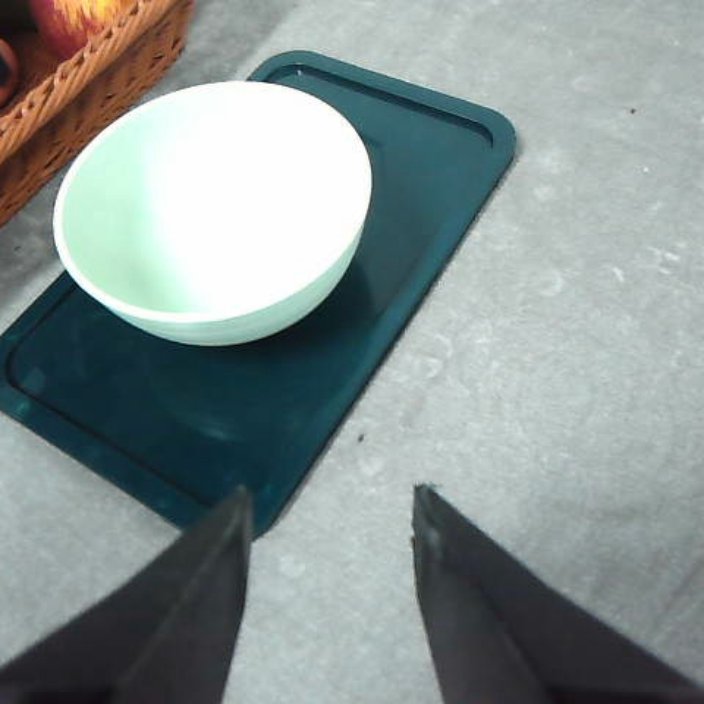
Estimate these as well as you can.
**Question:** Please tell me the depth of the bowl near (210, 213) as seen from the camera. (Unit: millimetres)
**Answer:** 330 mm

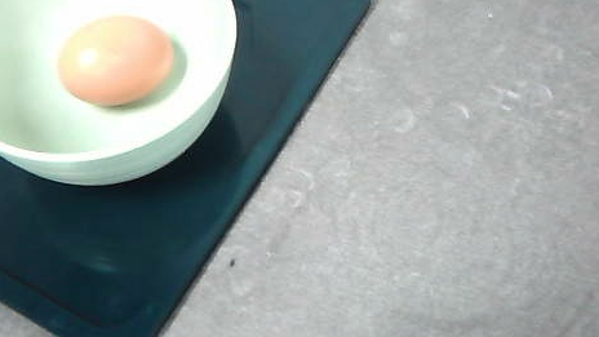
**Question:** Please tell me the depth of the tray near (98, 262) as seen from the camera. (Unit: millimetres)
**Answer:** 280 mm

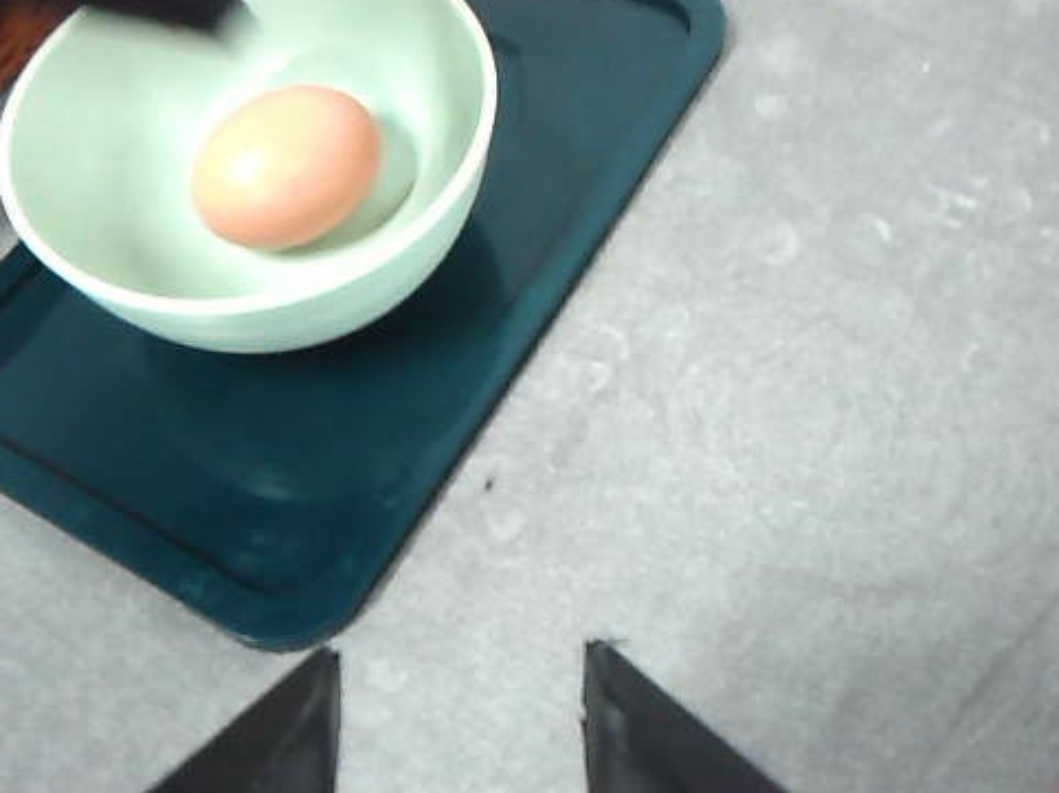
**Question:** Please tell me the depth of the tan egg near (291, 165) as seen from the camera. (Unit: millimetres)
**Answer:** 282 mm

